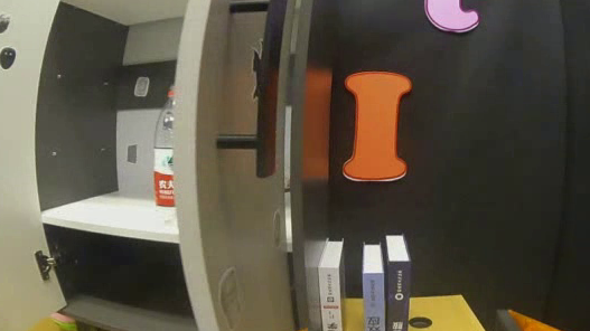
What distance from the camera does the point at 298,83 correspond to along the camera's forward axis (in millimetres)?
431

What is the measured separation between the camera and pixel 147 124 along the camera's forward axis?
0.809m

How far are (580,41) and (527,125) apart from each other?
355 mm

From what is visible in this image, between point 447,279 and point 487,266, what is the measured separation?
12.5 cm

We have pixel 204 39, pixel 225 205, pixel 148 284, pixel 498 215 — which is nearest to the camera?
pixel 204 39

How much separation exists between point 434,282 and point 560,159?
0.545 meters

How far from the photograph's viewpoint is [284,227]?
46.0cm

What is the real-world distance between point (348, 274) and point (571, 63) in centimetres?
96.0

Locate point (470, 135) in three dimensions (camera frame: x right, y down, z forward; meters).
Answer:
(0.453, -0.092, 0.842)

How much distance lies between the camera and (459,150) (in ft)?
2.789

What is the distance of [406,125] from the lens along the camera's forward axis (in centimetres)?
87.1

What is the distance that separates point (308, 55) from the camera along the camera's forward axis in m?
0.432

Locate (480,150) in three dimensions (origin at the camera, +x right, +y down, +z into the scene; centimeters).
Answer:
(48.2, -4.8, 83.9)

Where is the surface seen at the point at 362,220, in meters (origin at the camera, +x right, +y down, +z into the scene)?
(0.173, 0.165, 0.910)

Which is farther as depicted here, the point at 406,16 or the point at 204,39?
the point at 406,16

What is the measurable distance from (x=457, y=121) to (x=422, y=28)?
0.304m

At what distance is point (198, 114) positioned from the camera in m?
0.192

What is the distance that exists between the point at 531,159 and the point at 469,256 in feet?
1.176

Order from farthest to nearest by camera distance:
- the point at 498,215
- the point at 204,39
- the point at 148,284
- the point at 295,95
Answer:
the point at 498,215
the point at 148,284
the point at 295,95
the point at 204,39

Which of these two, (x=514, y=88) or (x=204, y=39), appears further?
(x=514, y=88)

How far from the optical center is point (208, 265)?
0.203 meters

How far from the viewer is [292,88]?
0.433 meters

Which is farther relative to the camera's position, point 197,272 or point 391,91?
point 391,91
